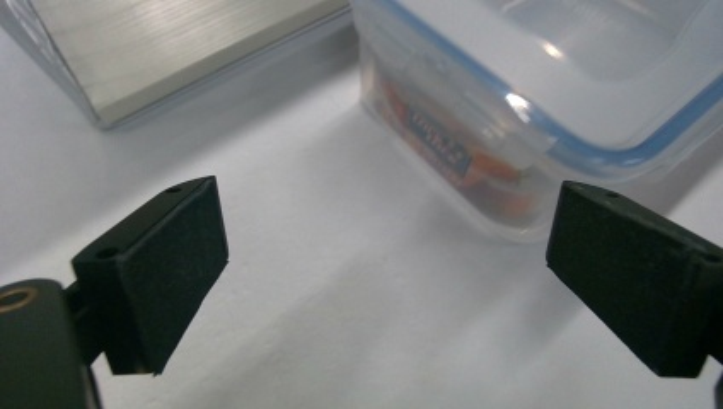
Operator: Is the camera closer to pixel x=353, y=227 than to pixel x=358, y=43? (Y/N)
Robot: Y
Operator: i need the depth for the box located at x=548, y=94
(Unit: inches) No need to be exact. Use a full sentence.
Robot: The camera depth at the box located at x=548, y=94 is 8 inches.
Operator: What's the distance to pixel x=377, y=295 from the camera position (inches)? No need to be exact. Use a full sentence.
Robot: Measured from the camera, pixel x=377, y=295 is 6 inches away.
Operator: How far is pixel x=599, y=33 from me, looking through this camera (inches)? No need to be exact. Use a full sentence.
Robot: The camera is separated from pixel x=599, y=33 by 9 inches.
